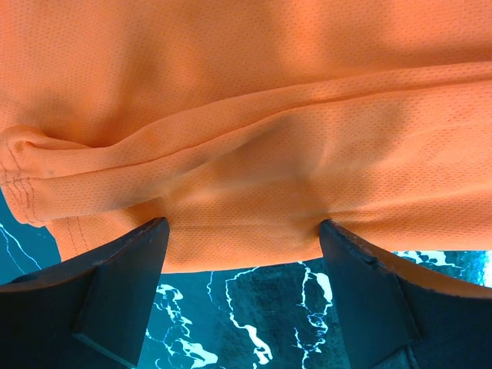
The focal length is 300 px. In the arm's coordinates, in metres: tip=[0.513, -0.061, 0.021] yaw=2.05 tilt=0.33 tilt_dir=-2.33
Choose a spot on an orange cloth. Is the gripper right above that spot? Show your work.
Orange cloth: at (248, 122)
Where the gripper would land: (243, 226)
Gap right in the image ≈ 0.002 m
Gap up in the image ≈ 0.053 m
Image right, in the arm's axes = (cos(yaw), sin(yaw)) = (cos(2.05), sin(2.05)) = (-0.461, 0.887)
Image up, in the arm's axes = (-sin(yaw), cos(yaw)) = (-0.887, -0.461)
Move = gap right × image right + gap up × image up = 0.002 × (-0.461, 0.887) + 0.053 × (-0.887, -0.461) = (-0.048, -0.023) m
New position = tip + move = (0.513, -0.061) + (-0.048, -0.023) = (0.465, -0.084) m
Distance to move = √((-0.048)² + (-0.023)²) = 0.053 m
Lined up (within 0.02 m)? 0.053 ≥ 0.02, so no
